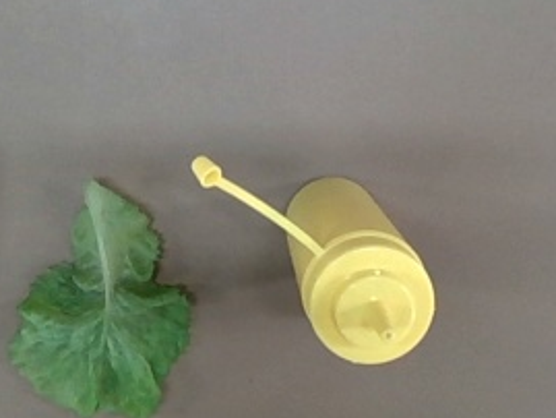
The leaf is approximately 11.0 cm in width.
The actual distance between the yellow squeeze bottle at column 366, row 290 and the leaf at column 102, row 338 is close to 23.1 cm.
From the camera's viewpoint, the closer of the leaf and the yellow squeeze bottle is the yellow squeeze bottle.
